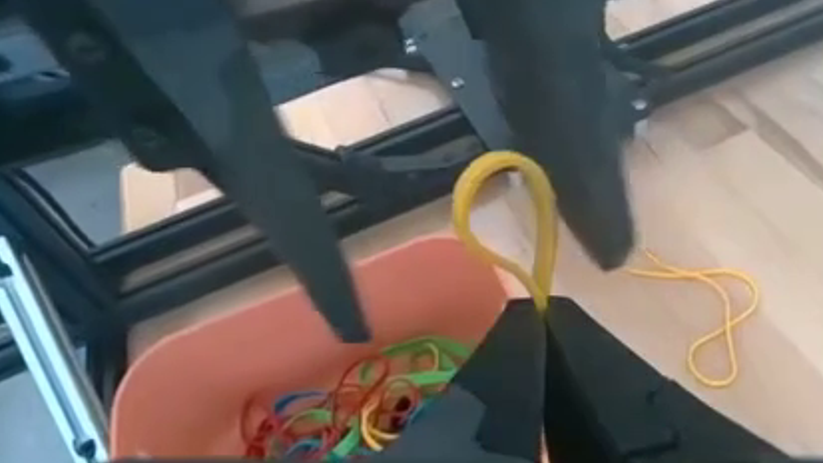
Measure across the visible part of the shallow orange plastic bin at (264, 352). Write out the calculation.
Actual size ≈ 20.2 cm
Edges: (112, 432), (498, 280)
Size in the image = sqrt((498 - 112)^2 + (432 - 280)^2) = 415 px
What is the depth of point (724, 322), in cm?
38.1
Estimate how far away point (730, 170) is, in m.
0.458
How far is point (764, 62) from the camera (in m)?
0.529
